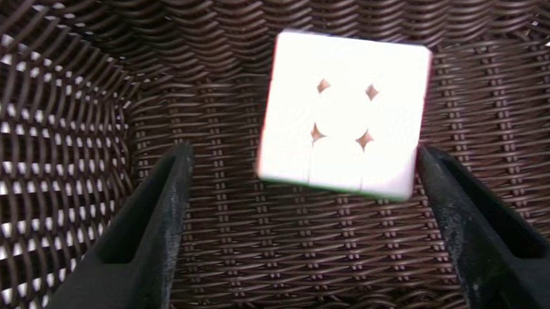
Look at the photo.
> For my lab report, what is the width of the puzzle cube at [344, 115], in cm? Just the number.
6.2
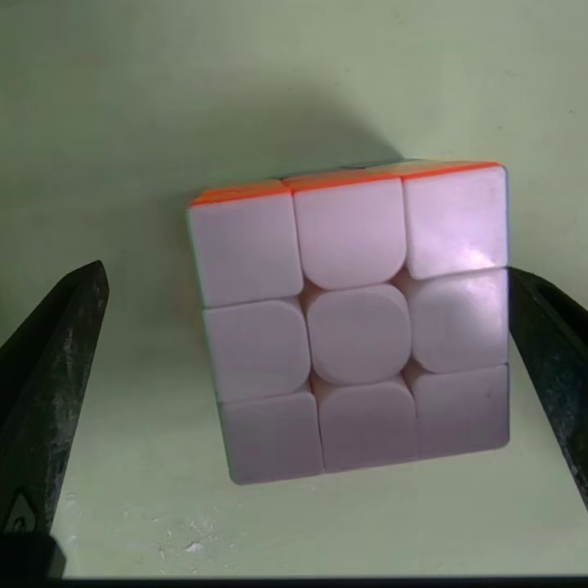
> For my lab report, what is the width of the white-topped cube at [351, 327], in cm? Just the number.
1.9
